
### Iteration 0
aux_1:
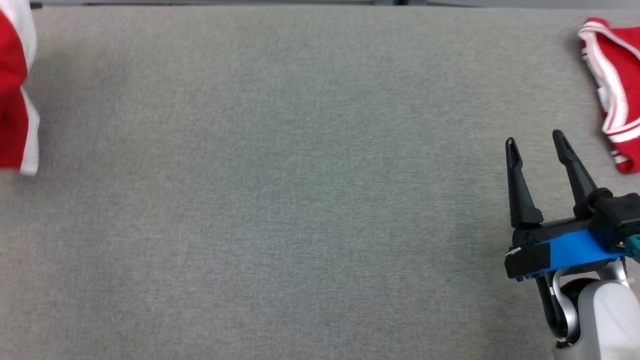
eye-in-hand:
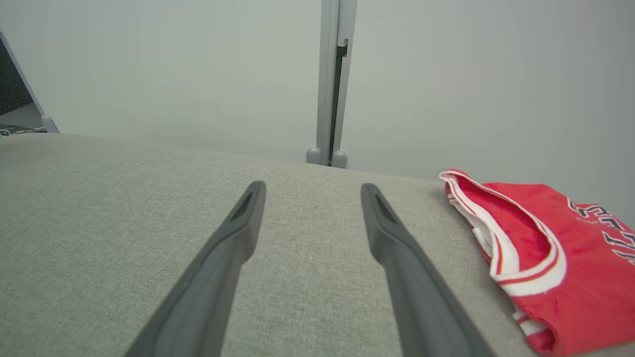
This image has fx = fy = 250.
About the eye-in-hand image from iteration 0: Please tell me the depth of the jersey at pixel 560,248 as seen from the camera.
20.1 cm


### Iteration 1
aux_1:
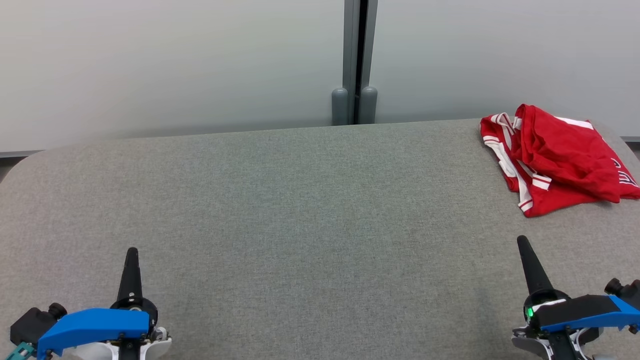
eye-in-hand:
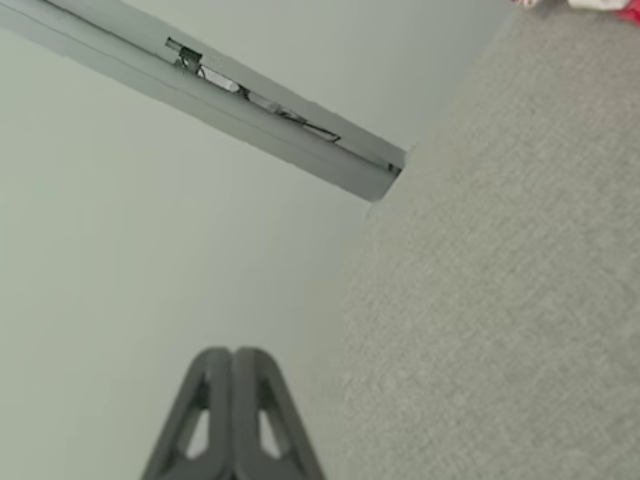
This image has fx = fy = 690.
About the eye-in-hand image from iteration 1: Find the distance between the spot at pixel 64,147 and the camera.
67.6 cm

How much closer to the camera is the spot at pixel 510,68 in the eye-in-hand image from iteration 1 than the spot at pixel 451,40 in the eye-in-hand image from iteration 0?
10.7 cm

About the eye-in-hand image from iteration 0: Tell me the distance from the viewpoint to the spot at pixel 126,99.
69.3 cm

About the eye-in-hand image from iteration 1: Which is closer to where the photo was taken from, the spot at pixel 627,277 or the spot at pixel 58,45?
the spot at pixel 627,277

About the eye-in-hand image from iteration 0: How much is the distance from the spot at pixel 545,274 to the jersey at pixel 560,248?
4.4 cm

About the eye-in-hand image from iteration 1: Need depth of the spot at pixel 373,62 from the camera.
67.6 cm

